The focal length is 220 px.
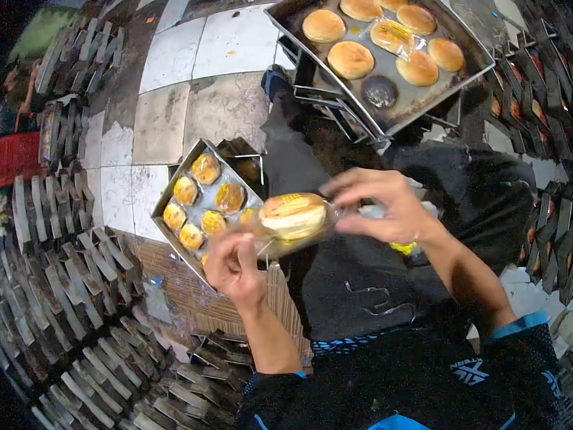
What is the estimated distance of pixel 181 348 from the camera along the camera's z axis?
53.58 inches

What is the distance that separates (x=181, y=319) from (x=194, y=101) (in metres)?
1.254

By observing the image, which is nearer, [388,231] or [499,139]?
[388,231]

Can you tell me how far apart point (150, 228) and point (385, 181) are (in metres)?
1.233

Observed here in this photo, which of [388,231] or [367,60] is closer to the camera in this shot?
[388,231]

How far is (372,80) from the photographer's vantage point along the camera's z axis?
0.398 metres

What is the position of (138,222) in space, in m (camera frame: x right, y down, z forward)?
(-0.878, 0.041, 1.092)

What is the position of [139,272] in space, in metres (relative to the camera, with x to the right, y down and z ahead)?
(-0.970, 0.361, 1.170)

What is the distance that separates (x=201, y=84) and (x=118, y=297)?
4.282 ft

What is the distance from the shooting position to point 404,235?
0.230 m

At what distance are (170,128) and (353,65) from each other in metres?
0.885

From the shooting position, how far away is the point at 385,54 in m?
0.370

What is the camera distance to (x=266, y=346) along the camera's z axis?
0.318 m

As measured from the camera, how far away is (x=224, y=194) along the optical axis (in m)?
0.703

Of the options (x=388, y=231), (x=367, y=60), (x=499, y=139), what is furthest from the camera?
(x=499, y=139)

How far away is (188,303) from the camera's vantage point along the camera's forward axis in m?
1.139

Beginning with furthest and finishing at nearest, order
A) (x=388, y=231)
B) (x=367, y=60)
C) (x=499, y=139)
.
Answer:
1. (x=499, y=139)
2. (x=367, y=60)
3. (x=388, y=231)

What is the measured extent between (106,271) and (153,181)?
631 mm

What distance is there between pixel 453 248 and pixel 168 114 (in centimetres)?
117.5

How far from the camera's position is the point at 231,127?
83.5 centimetres

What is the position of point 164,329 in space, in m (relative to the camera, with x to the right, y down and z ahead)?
(-0.937, 0.841, 1.310)

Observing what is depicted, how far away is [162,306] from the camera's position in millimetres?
1212
